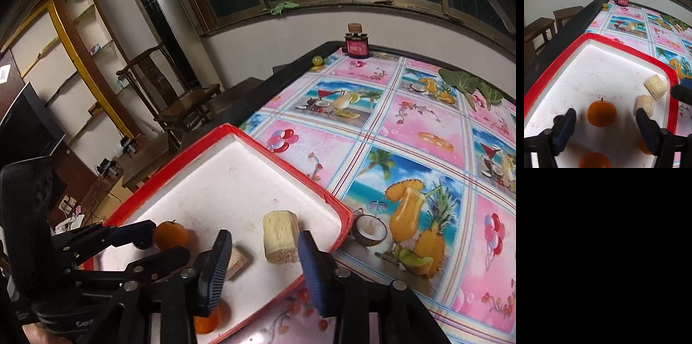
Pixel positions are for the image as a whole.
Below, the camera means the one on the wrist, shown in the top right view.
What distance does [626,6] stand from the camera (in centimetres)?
43.5

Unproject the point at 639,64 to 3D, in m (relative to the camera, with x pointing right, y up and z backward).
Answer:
(0.066, 0.039, -0.215)

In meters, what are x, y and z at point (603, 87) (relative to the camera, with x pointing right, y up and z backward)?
(-0.007, -0.006, -0.174)

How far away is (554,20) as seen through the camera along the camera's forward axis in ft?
2.671

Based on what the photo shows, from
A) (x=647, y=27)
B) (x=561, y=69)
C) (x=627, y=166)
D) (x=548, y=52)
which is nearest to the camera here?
(x=627, y=166)

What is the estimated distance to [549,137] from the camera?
0.066 meters

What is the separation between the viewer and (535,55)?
558mm

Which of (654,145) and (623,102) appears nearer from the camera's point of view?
(654,145)

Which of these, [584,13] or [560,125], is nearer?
[560,125]

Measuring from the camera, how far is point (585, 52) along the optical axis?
211mm

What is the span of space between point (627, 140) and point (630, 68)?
0.133 m

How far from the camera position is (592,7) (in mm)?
380

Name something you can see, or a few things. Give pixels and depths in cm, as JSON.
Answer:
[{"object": "round orange tangerine", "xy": [602, 113], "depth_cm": 12.3}]

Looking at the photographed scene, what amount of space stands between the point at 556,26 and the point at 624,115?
48.08 inches

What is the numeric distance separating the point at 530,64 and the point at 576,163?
0.624m

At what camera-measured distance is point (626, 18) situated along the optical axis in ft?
1.144

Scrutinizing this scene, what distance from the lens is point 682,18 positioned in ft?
3.106

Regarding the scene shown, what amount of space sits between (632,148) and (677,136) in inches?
3.17
